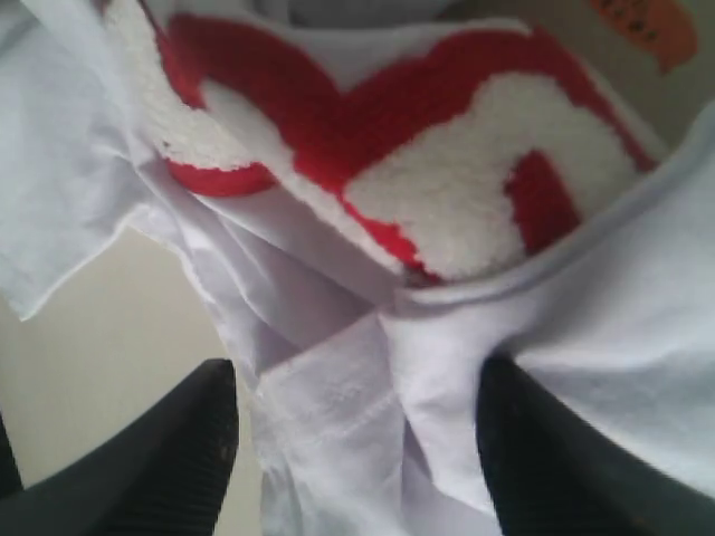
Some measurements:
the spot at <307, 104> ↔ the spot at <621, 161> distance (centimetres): 7
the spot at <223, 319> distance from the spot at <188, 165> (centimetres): 5
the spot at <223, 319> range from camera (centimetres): 18
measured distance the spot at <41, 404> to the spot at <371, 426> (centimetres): 18
